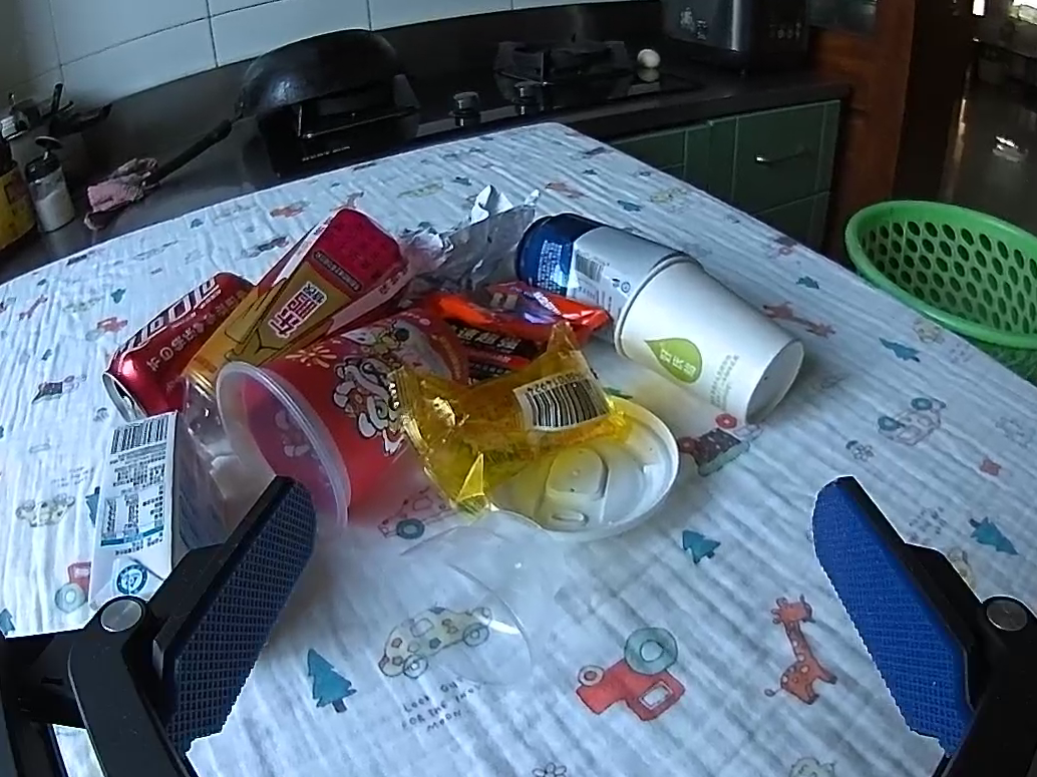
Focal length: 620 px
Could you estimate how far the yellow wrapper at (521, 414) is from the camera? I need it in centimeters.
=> 24.6 centimeters
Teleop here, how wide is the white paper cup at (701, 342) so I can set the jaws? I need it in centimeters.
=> 5.4 centimeters
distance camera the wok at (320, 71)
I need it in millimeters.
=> 874 millimeters
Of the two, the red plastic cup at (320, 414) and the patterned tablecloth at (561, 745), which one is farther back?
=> the red plastic cup
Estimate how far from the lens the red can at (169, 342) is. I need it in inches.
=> 12.0 inches
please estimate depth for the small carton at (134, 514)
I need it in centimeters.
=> 19.7 centimeters
